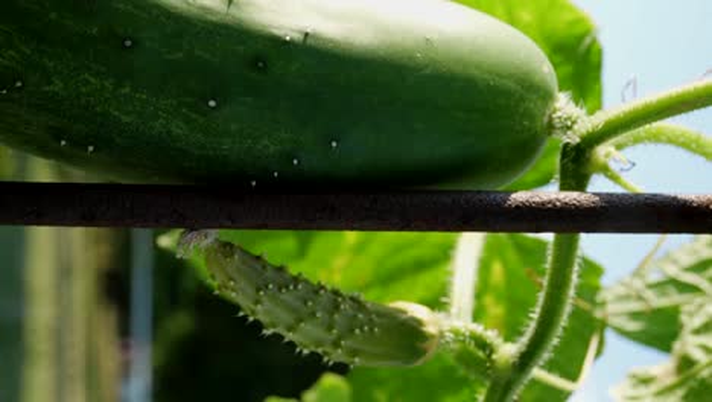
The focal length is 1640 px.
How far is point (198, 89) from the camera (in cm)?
28.6
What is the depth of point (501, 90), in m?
0.32
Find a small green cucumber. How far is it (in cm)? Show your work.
Position in the image: (323, 311)
Opposite edges: (207, 268), (432, 350)
Span in the image = sqrt((432 - 207)^2 + (350 - 268)^2) = 239 px
Physical span ≈ 5.0 cm
Depth = focal length * physical span / span in the image = 1640 * 5.0 / 239 = 34.3 cm
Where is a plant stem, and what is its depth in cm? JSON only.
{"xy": [621, 180], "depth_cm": 34.7}
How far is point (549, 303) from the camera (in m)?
0.35
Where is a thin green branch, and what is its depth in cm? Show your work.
Position in the image: (464, 274)
Opposite edges: (458, 320), (470, 233)
Span in the image = sqrt((470 - 458)^2 + (320 - 233)^2) = 88 px
Physical span ≈ 2.2 cm
Depth = focal length * physical span / span in the image = 1640 * 2.2 / 88 = 41.0 cm
